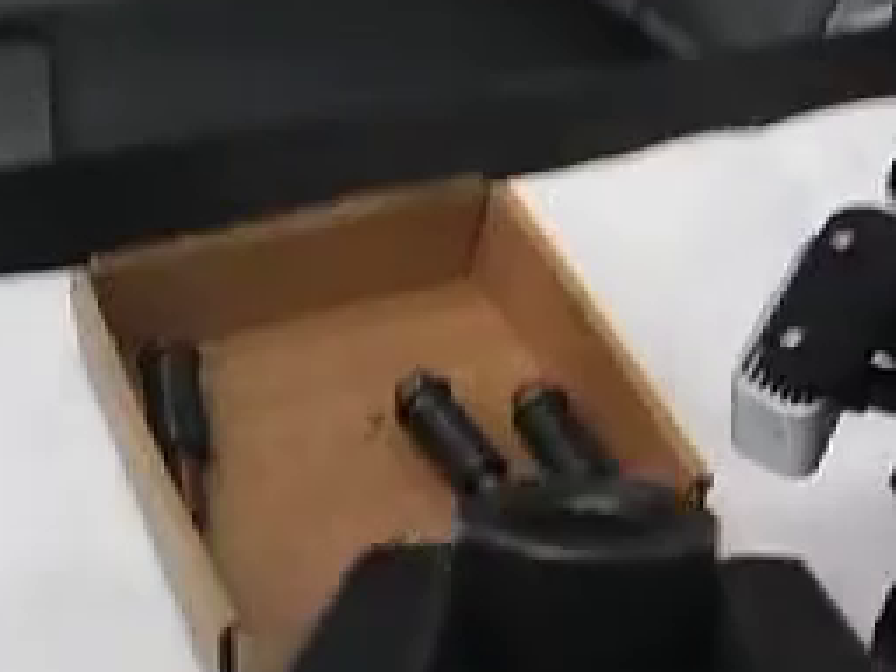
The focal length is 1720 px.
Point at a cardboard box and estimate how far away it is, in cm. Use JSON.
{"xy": [309, 309], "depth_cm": 60.8}
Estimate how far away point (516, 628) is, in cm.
10.4
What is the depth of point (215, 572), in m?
0.47
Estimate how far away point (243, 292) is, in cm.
59.2
